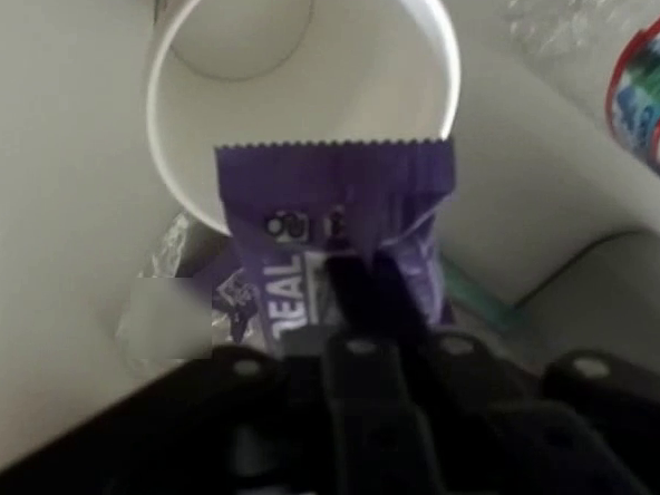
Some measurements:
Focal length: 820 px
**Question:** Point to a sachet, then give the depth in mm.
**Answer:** x=329, y=180, 165 mm

